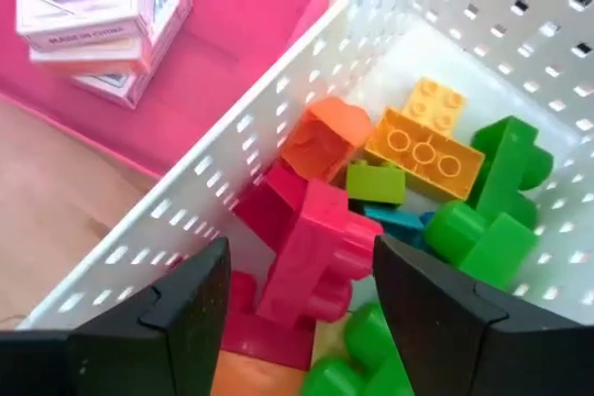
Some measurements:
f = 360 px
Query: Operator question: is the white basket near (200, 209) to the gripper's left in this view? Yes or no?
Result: Yes.
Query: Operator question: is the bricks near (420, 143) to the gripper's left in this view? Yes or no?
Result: No.
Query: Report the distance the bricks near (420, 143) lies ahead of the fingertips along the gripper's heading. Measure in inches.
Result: 4 inches.
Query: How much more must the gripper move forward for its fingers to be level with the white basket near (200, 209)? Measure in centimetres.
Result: 4 centimetres.
